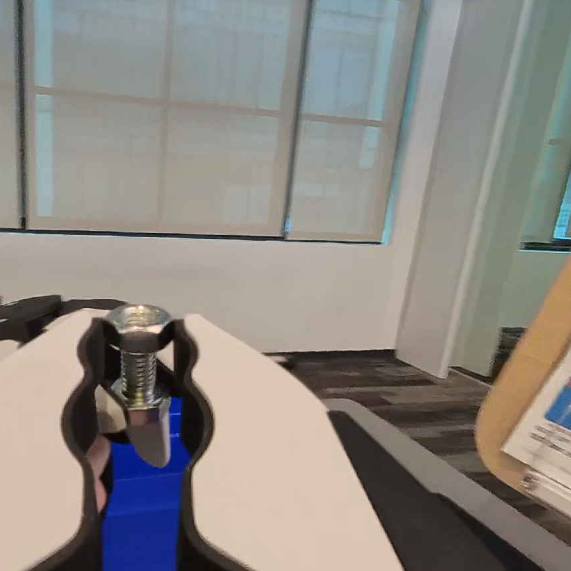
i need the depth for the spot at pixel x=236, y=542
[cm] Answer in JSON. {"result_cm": 7}
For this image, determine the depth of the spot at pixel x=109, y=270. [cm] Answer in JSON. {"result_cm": 286}
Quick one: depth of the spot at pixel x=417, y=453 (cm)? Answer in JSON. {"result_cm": 78}
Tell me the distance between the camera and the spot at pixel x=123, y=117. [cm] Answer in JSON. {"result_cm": 284}
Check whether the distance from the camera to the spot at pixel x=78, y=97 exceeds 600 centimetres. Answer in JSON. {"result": false}
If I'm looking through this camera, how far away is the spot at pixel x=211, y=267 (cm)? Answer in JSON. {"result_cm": 316}
